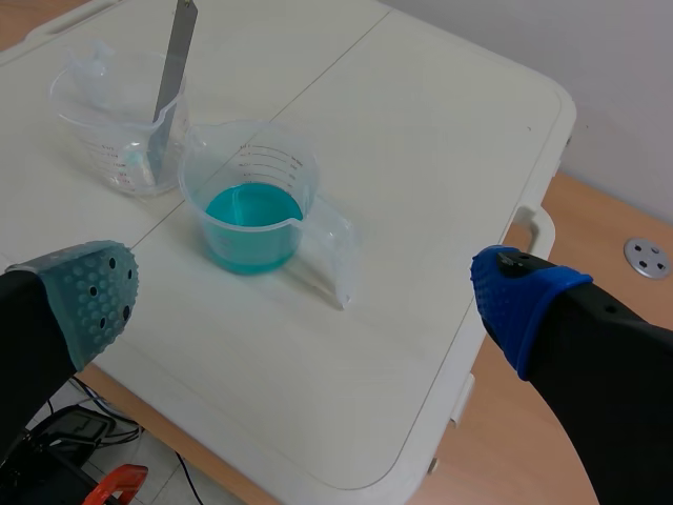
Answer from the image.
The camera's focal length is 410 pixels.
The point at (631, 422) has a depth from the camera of 6.7 cm.
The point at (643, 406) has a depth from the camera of 6.5 cm.
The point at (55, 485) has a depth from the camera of 40.7 cm.
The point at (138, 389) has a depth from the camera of 29.0 cm.
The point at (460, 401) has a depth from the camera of 32.9 cm.
